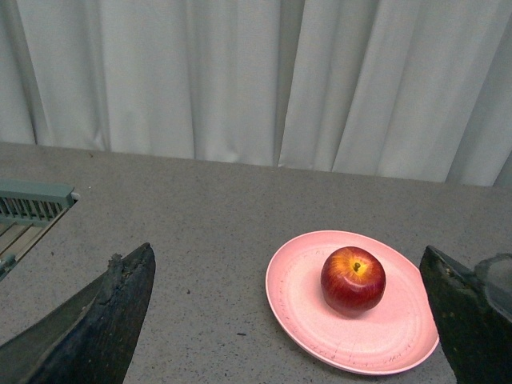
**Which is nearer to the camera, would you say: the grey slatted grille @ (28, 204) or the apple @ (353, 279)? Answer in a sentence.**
In the depth comparison of the grey slatted grille @ (28, 204) and the apple @ (353, 279), the closer one is the apple.

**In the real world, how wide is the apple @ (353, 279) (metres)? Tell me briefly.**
The apple @ (353, 279) is roughly 0.080 metres across.

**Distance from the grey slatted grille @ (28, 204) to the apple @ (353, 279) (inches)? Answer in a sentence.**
The apple @ (353, 279) and the grey slatted grille @ (28, 204) are 24.7 inches apart.

